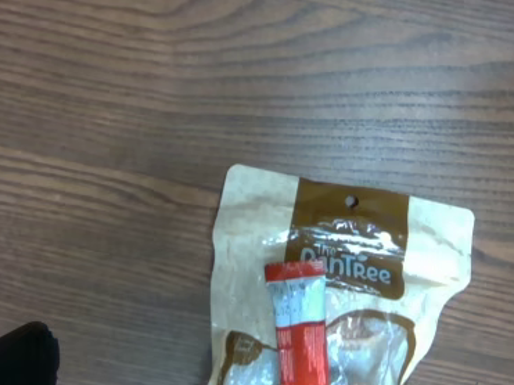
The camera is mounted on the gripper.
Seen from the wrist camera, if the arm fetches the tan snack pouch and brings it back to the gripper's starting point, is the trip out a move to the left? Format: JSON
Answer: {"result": "no"}
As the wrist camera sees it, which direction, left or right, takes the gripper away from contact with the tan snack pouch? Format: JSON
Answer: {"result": "left"}
